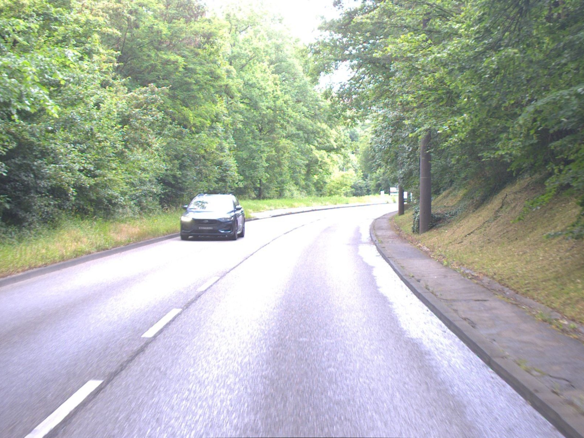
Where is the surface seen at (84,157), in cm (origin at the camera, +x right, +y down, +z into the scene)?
(-510, -151, 3079)

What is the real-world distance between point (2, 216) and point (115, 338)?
14.4m

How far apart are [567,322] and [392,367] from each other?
342 centimetres

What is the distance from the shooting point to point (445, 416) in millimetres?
8721

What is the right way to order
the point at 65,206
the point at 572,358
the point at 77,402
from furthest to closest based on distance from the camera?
the point at 65,206, the point at 572,358, the point at 77,402

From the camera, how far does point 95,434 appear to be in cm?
785

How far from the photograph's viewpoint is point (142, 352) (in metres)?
11.9

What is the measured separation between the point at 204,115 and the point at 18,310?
138 ft

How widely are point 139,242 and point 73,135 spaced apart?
163 inches

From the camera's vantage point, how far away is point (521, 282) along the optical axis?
18244 millimetres

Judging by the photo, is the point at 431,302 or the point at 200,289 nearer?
the point at 431,302

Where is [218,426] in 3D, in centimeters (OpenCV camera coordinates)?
(-48, 136, 825)

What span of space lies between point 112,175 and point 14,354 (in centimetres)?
2260

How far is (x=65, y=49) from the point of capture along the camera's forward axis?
1142 inches

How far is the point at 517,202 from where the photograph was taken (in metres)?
31.6

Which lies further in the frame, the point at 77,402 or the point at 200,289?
the point at 200,289

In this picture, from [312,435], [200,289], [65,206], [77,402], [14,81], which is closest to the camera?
[312,435]

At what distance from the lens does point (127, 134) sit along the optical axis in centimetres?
3427

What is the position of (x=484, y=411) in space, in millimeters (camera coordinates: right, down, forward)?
(1369, 1361, 8913)

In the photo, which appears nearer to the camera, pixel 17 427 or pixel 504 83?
pixel 17 427

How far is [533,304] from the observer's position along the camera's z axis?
630 inches

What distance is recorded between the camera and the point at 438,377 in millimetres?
10554

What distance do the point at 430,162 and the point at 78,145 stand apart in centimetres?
1295
